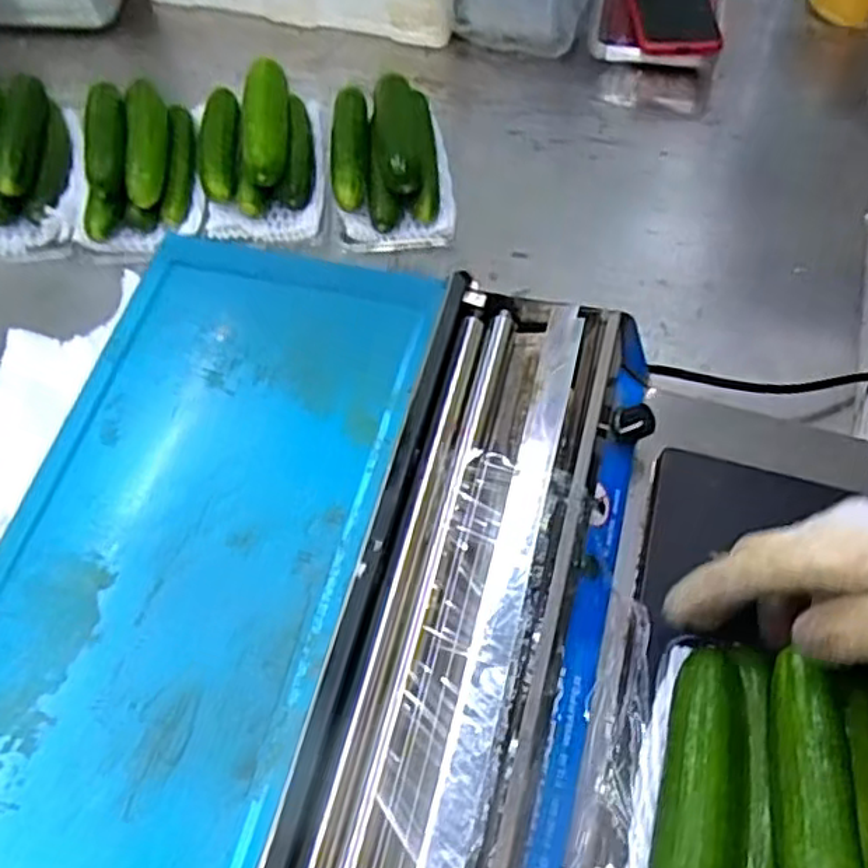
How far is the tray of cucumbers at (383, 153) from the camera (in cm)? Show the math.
Opposite edges: (392, 73), (392, 252)
True size ≈ 15.5 cm
Apparent size = 252 - 73 = 179 px
Focal length ≈ 790 px
Depth = focal length * true size / apparent size = 790 * 15.5 / 179 = 68.4 cm
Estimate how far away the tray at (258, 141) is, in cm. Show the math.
Opposite edges: (260, 58), (260, 243)
True size ≈ 16.0 cm
Apparent size = 243 - 58 = 185 px
Depth = focal length * true size / apparent size = 790 * 16.0 / 185 = 68.3 cm
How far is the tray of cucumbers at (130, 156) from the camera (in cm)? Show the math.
Opposite edges: (138, 79), (139, 255)
True size ≈ 15.0 cm
Apparent size = sqrt((139 - 138)^2 + (255 - 79)^2) = 176 px
Depth = focal length * true size / apparent size = 790 * 15.0 / 176 = 67.3 cm
